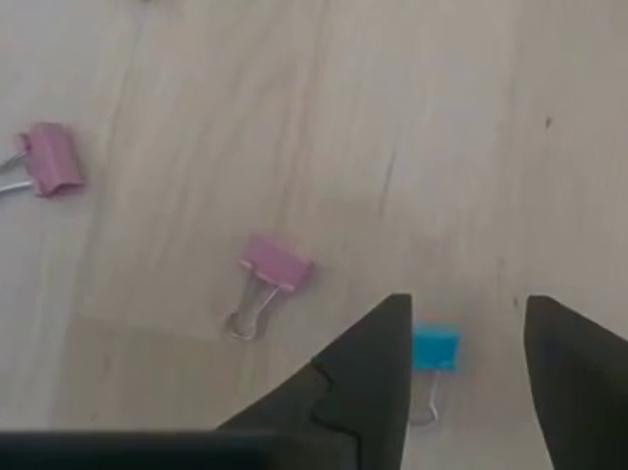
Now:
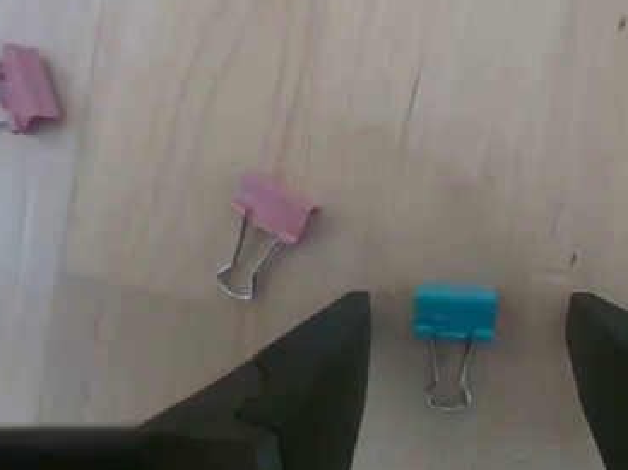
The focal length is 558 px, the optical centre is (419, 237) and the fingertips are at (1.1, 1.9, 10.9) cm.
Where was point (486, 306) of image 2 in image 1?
[448, 341]
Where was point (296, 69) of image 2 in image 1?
[293, 149]
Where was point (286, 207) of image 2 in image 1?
[286, 262]
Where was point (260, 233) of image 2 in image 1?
[262, 284]
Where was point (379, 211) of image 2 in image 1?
[361, 265]
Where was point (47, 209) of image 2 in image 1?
[64, 262]
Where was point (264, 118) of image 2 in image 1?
[265, 188]
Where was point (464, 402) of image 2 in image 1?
[433, 420]
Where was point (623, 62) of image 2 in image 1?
[549, 152]
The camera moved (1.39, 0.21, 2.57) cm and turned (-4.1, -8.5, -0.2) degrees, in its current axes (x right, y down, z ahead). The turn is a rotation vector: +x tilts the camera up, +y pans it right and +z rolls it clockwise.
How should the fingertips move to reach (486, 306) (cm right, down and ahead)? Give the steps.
Match in image 1: (448, 341)
Lens distortion: small
Corrected for the turn = (448, 341) rotated by (4.1, 8.5, 0.2) degrees = (531, 302)
Parallax in x = 531 − 486 = 45 px
Pixels from centre = 531 − 419 = 112 px
Depth = (focal length × move right − pixels from centre × move ahead) / parallax = (558 × 1.39 − 112 × 2.57) / 45 = (775.62 − 287.84) / 45 = 487.78 / 45 = 10.8 cm
Right of the camera = (x − centre x) × depth / focal length = (486 − 419) × 10.8 / 558 = 1.3 cm
Down from the camera = (y − centre y) × depth / focal length = (306 − 237) × 10.8 / 558 = 1.3 cm
Offset = (right, down, depth) − fingertips = (1.3, 1.3, 10.8) − (1.1, 1.9, 10.9) = (0.2, -0.6, -0.1) cm
If I closed now, would that point be between the fingertips? yes
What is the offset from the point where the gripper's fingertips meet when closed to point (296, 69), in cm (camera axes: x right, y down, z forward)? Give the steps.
Match in image 1: (293, 149)
Lens distortion: small
Corrected for the turn = (293, 149) rotated by (4.1, 8.5, 0.2) degrees = (377, 110)
Parallax in x = 377 − 296 = 81 px
Pixels from centre = 377 − 419 = -42 px
Depth = (focal length × move right − pixels from centre × move ahead) / parallax = (558 × 1.39 − (-42) × 2.57) / 81 = (775.62 − (-107.94)) / 81 = 883.56 / 81 = 10.9 cm
Right of the camera = (x − centre x) × depth / focal length = (296 − 419) × 10.9 / 558 = -2.4 cm
Down from the camera = (y − centre y) × depth / focal length = (69 − 237) × 10.9 / 558 = -3.3 cm
Offset = (right, down, depth) − fingertips = (-2.4, -3.3, 10.9) − (1.1, 1.9, 10.9) = (-3.5, -5.2, 0.0) cm
If I closed now, would that point be between the fingertips? no
